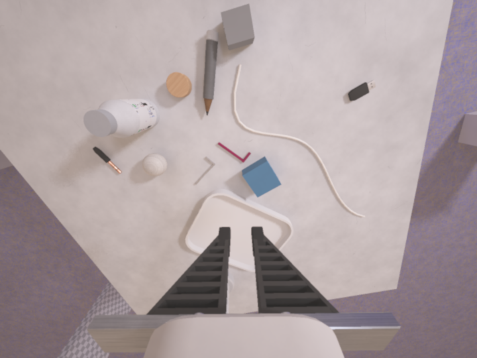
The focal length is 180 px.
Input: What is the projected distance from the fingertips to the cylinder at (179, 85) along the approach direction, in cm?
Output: roughly 21.5 centimeters
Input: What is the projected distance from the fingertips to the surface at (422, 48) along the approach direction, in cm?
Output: roughly 24.4 centimeters
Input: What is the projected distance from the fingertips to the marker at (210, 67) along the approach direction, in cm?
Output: roughly 22.0 centimeters
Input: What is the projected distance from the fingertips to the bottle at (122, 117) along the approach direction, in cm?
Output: roughly 13.2 centimeters
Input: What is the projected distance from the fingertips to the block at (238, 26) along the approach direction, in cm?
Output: roughly 20.7 centimeters
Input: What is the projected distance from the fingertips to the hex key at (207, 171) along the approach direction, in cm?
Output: roughly 22.7 centimeters
